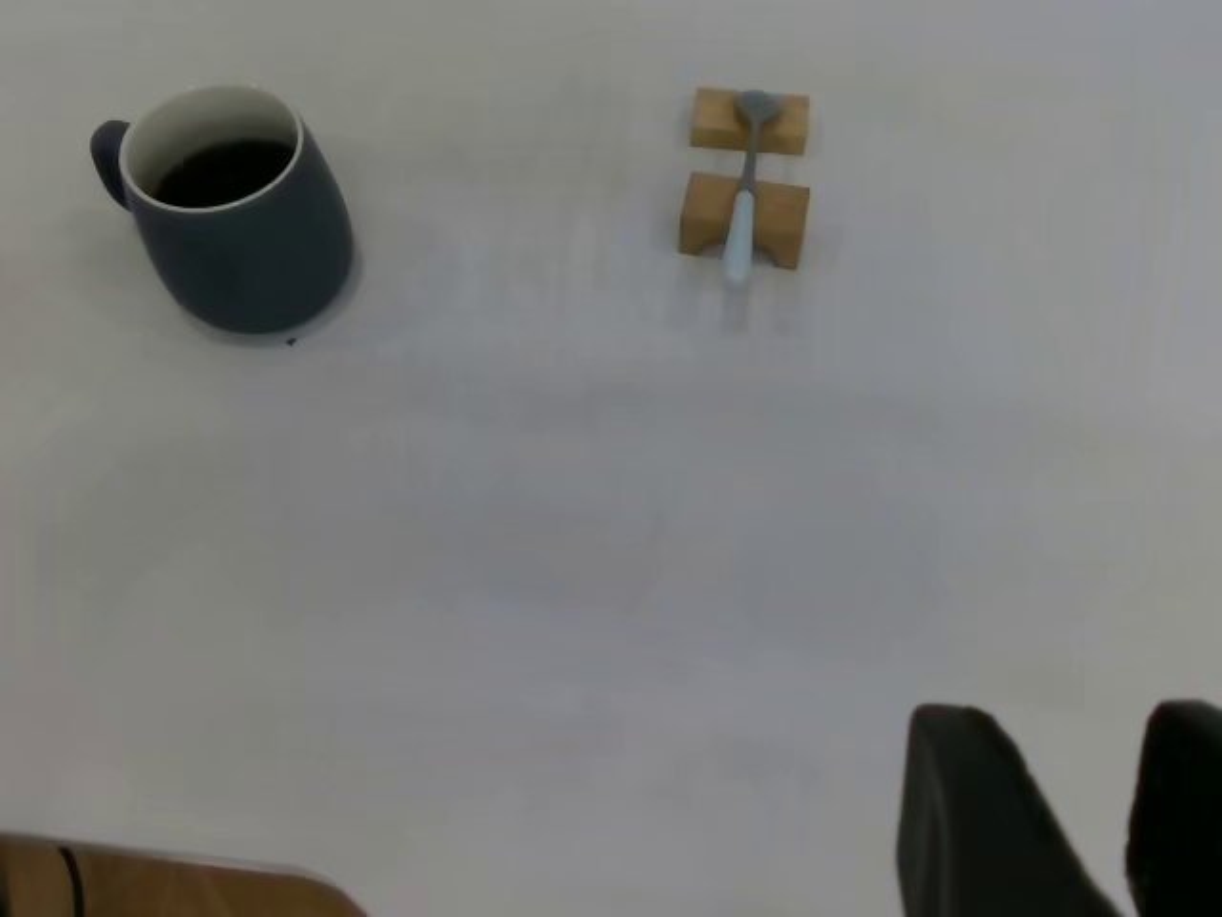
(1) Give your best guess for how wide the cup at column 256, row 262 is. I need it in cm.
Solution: 8.6 cm
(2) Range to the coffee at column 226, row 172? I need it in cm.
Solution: 54.4 cm
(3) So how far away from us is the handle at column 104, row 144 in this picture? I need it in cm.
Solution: 53.1 cm
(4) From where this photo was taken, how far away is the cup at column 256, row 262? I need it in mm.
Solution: 513 mm
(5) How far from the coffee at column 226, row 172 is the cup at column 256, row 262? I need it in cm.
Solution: 6.1 cm
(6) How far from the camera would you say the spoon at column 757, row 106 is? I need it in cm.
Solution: 60.5 cm
